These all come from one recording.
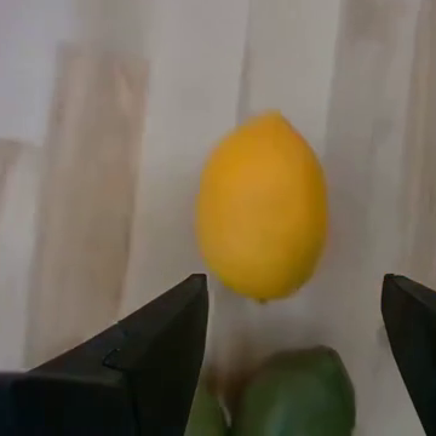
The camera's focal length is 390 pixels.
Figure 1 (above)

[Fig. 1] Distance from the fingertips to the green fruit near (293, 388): seven centimetres.
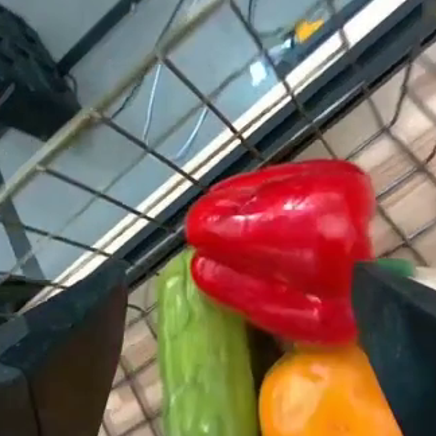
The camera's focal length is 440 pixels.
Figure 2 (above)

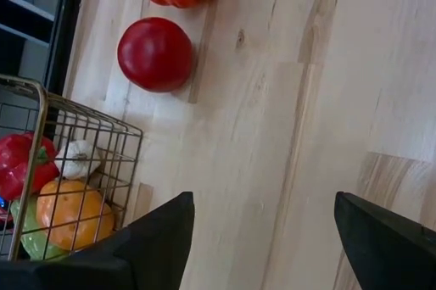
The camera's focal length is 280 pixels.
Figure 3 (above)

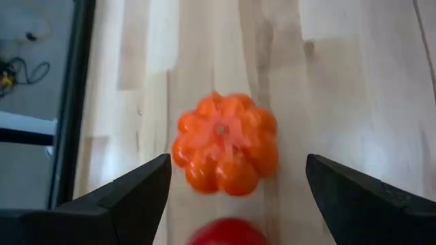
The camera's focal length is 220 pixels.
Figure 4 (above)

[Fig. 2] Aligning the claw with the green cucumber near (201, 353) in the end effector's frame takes one centimetre left and seven centimetres down.
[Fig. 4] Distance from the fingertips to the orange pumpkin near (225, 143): three centimetres.
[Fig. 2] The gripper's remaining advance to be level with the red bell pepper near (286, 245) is four centimetres.
